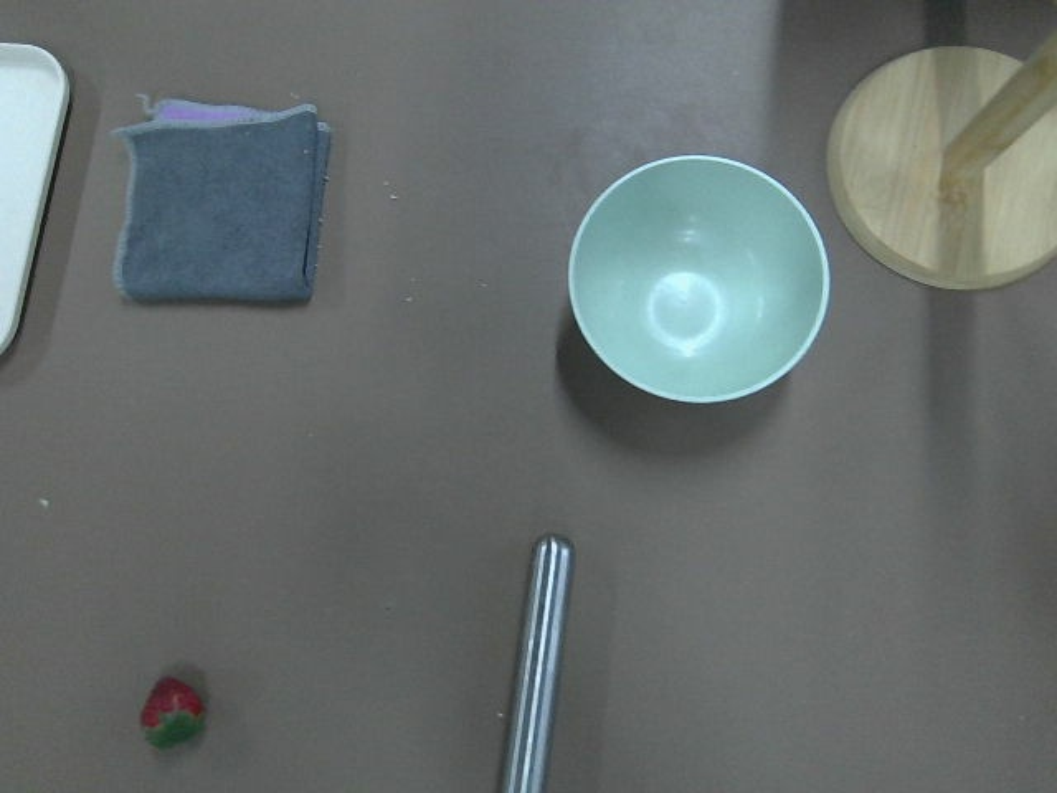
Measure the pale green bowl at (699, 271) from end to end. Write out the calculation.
True size: about 13.4 cm
Endpoints: (568, 279), (828, 279)
Apparent size = 828 - 568 = 260 px
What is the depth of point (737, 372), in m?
0.42
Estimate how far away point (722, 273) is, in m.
0.45
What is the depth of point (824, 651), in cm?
41.6
